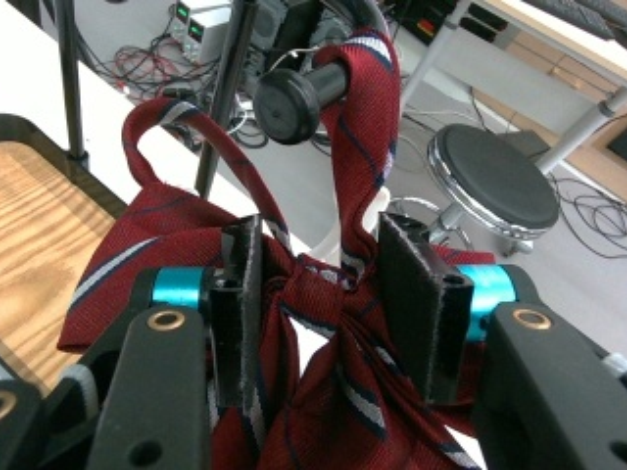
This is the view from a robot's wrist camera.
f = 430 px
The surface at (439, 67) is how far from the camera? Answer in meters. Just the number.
1.6

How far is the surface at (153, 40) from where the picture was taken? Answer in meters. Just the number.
1.5

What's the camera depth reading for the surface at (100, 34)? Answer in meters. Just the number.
1.4

